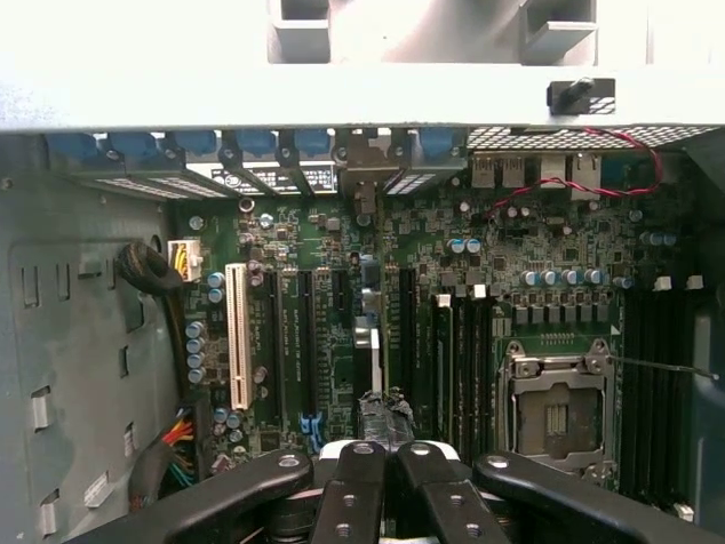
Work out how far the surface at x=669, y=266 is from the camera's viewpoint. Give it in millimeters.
Approx. 282 millimeters
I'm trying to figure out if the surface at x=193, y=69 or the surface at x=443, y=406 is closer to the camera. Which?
The surface at x=193, y=69
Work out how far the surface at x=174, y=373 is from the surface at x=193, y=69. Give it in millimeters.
Approx. 203 millimeters
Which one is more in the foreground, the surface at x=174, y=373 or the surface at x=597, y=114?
The surface at x=597, y=114
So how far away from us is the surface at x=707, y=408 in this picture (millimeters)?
Approx. 281 millimeters
